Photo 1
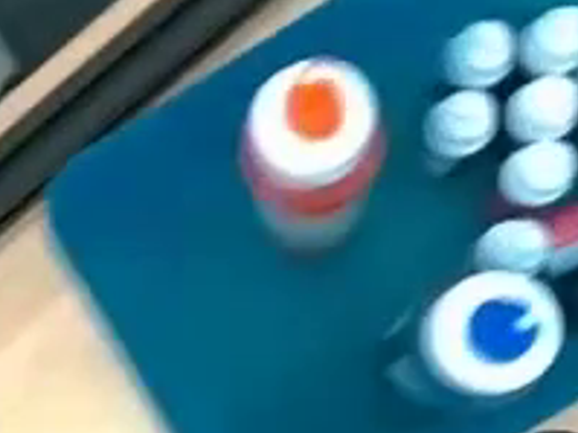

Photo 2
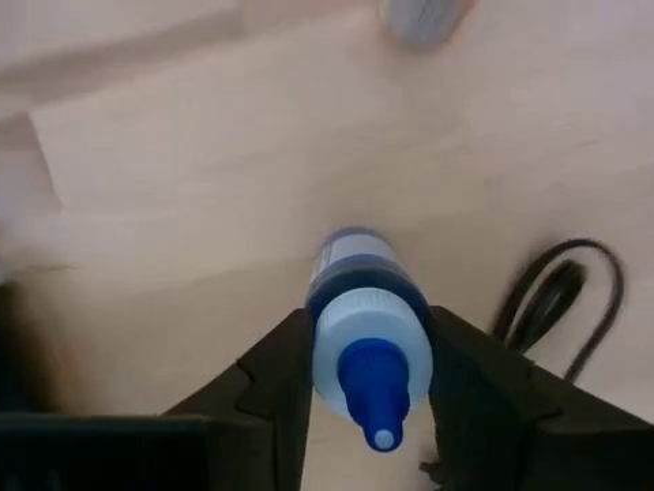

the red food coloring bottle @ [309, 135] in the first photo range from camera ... 22.9 centimetres.
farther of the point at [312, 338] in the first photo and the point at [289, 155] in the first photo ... The point at [312, 338] in the first photo.
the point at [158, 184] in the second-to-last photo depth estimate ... 29.0 centimetres.
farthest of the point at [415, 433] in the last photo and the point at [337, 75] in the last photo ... The point at [337, 75] in the last photo.
